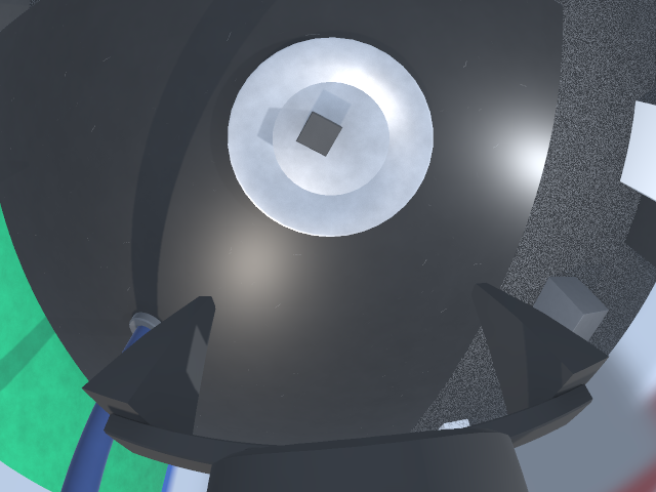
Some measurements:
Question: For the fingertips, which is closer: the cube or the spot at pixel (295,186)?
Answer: Of the cube and the spot at pixel (295,186), the one closer to the gripper's fingertips is the cube.

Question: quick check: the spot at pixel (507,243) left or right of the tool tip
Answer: To center on the spot at pixel (507,243), the arm must translate right.

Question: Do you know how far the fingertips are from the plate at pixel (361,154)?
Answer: The distance from the fingertips to the plate is 28 centimetres.

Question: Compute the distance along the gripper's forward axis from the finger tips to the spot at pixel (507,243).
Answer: The forward distance from the fingertips along the tool axis to the spot at pixel (507,243) is 28 centimetres.

